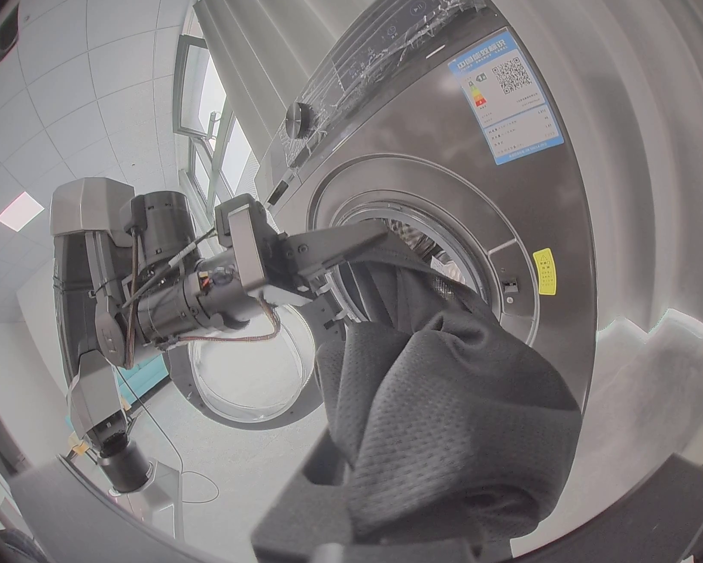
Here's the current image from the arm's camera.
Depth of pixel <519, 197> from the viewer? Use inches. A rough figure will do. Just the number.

7

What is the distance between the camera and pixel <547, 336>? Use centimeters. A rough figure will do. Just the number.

21

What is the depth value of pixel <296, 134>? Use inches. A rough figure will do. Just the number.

12

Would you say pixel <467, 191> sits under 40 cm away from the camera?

Yes.

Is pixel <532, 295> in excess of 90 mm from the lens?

Yes.

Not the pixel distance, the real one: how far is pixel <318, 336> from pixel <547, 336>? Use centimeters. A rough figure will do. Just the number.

45

